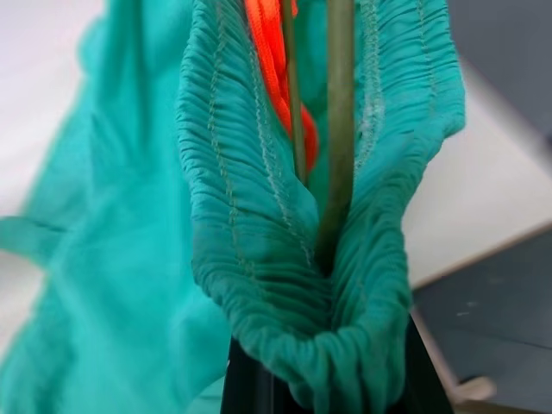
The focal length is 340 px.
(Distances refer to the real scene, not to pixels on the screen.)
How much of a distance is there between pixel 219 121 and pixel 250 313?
6.0 centimetres

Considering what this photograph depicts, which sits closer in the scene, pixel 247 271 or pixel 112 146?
pixel 247 271

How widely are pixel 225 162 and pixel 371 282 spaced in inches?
1.97

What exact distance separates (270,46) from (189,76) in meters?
0.030

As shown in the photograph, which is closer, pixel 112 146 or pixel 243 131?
pixel 243 131

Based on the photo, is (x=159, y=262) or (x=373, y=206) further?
(x=159, y=262)

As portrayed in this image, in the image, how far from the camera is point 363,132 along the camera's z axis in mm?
97

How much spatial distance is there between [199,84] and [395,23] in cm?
6.3

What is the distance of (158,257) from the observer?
215mm

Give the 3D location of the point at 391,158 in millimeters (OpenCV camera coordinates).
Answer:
(28, -11, 80)

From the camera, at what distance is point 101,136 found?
234 millimetres

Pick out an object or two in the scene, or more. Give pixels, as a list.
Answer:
- wire hanger (338, 128)

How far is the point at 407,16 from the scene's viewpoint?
0.337 ft

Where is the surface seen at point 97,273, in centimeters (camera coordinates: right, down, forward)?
(-11.2, 4.3, 21.7)

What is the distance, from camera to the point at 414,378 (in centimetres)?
6.1

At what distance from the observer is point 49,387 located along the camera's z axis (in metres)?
0.211

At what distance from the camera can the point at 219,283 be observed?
6.4 centimetres

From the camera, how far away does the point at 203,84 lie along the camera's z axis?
0.102 m
